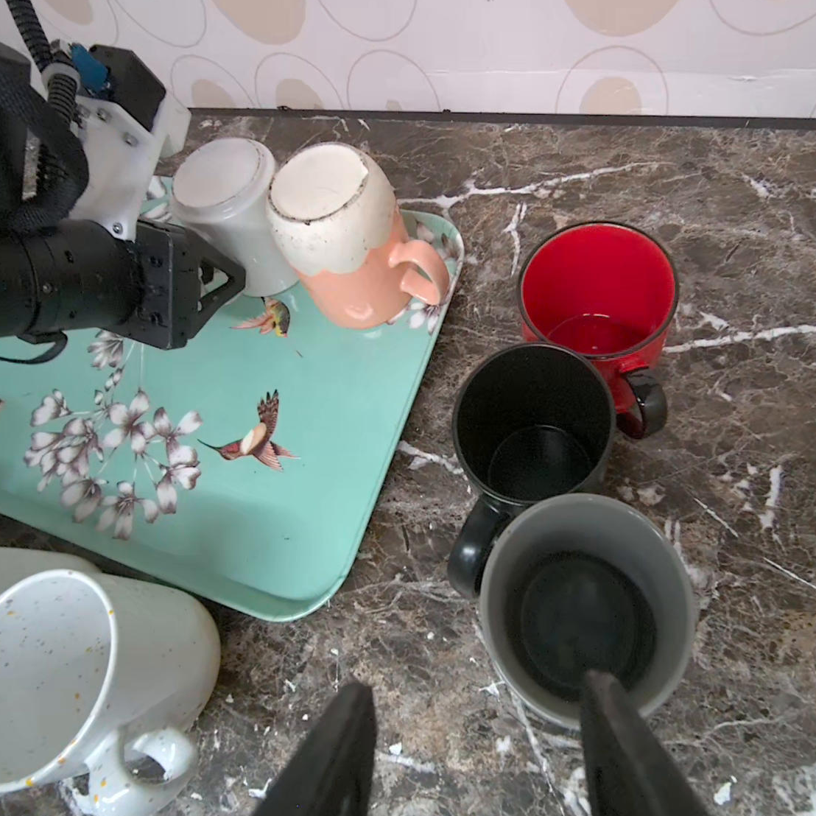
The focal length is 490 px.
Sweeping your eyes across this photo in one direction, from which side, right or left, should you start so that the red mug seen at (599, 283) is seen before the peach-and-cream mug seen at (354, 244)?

right

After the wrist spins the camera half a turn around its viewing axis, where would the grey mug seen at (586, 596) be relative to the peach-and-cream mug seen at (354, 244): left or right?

left

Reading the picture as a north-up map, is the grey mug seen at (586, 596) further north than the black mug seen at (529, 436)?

no

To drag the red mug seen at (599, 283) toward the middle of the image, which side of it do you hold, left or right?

left

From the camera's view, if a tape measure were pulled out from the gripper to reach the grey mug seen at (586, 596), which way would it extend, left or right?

right

